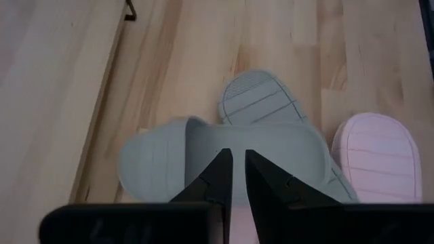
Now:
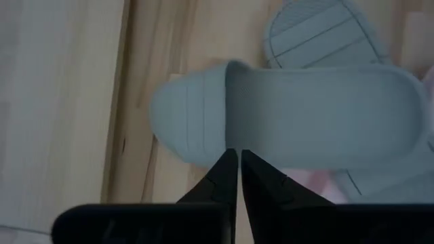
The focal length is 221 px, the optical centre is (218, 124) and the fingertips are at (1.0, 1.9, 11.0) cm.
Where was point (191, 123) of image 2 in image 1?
[156, 168]
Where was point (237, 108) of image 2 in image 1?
[194, 154]
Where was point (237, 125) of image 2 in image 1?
[194, 168]
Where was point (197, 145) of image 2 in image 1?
[159, 186]
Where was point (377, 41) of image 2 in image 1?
[299, 106]
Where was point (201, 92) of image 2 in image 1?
[165, 141]
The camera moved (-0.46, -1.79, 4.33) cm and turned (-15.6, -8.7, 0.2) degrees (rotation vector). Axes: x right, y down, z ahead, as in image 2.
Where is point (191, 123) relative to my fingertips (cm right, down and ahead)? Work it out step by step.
Same point in image 1: (156, 168)
Lens distortion: small
Corrected for the turn = (156, 168) rotated by (15.6, 8.7, -0.2) degrees = (192, 107)
Disparity in y = 107 − 123 = -16 px
Pixels from centre = 107 − 124 = -17 px
Depth = (focal length × move down − pixels from centre × move ahead) ÷ disparity = (221 × (-1.79) − (-17) × 4.33) ÷ (-16) = (-395.59 − (-73.61)) ÷ (-16) = -321.98 ÷ (-16) = 20.1 cm
Right of the camera = (x − centre x) × depth ÷ focal length = (191 − 218) × 20.1 ÷ 221 = -2.5 cm
Down from the camera = (y − centre y) × depth ÷ focal length = (123 − 124) × 20.1 ÷ 221 = -0.1 cm
Offset = (right, down, depth) − fingertips = (-2.5, -0.1, 20.1) − (1.0, 1.9, 11.0) = (-3.5, -2.0, 9.1) cm
Between the fingers? no
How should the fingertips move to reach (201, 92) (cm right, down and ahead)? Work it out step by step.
Same point in image 1: (165, 141)
Lens distortion: small
Corrected for the turn = (165, 141) rotated by (15.6, 8.7, -0.2) degrees = (199, 81)
Disparity in y = 81 − 92 = -11 px
Pixels from centre = 81 − 124 = -43 px
Depth = (focal length × move down − pixels from centre × move ahead) ÷ disparity = (221 × (-1.79) − (-43) × 4.33) ÷ (-11) = (-395.59 − (-186.19)) ÷ (-11) = -209.4 ÷ (-11) = 19.0 cm
Right of the camera = (x − centre x) × depth ÷ focal length = (201 − 218) × 19.0 ÷ 221 = -1.5 cm
Down from the camera = (y − centre y) × depth ÷ focal length = (92 − 124) × 19.0 ÷ 221 = -2.8 cm
Offset = (right, down, depth) − fingertips = (-1.5, -2.8, 19.0) − (1.0, 1.9, 11.0) = (-2.5, -4.7, 8.0) cm
Between the fingers? no
